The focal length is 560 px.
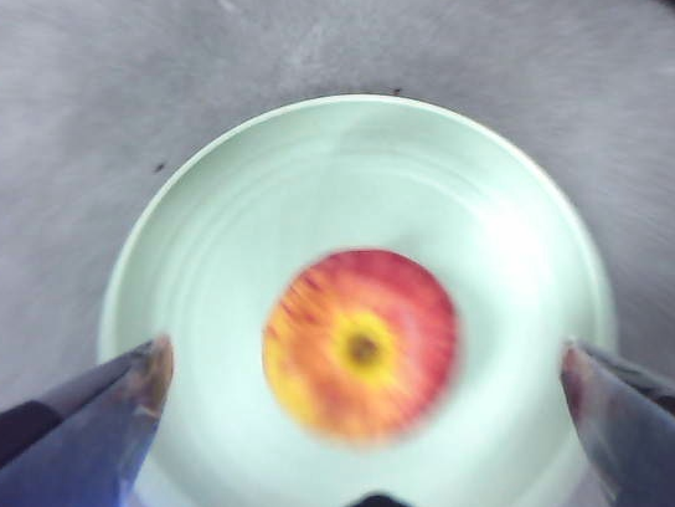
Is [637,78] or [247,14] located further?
[247,14]

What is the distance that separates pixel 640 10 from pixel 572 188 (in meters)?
0.103

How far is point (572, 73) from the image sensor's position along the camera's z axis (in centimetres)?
26.5

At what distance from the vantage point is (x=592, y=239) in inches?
9.64

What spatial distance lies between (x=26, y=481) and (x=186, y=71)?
25.0 cm

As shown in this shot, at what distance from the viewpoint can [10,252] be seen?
267mm

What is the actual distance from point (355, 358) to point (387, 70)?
0.498ft

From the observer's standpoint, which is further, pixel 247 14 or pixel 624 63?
pixel 247 14

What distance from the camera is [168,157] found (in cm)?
27.1

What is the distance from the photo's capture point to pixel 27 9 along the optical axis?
0.299 m

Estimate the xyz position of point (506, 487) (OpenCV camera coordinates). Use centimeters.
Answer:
(6.5, 8.9, 21.2)

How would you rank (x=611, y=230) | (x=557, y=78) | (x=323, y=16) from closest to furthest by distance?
(x=611, y=230) → (x=557, y=78) → (x=323, y=16)

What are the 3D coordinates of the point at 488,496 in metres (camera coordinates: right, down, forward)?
(0.058, 0.093, 0.214)

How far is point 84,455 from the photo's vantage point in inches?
3.13

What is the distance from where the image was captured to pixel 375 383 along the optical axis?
19.3 cm

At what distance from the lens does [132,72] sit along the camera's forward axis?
0.285 meters

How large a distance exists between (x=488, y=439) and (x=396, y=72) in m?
0.174

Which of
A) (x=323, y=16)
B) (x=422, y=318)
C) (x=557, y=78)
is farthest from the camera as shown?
(x=323, y=16)

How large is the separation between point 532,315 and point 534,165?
63mm

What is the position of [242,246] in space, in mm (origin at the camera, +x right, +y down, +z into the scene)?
(-43, -3, 256)

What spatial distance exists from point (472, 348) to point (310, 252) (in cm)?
8.2

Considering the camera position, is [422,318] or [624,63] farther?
[624,63]

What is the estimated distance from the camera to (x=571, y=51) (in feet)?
0.880
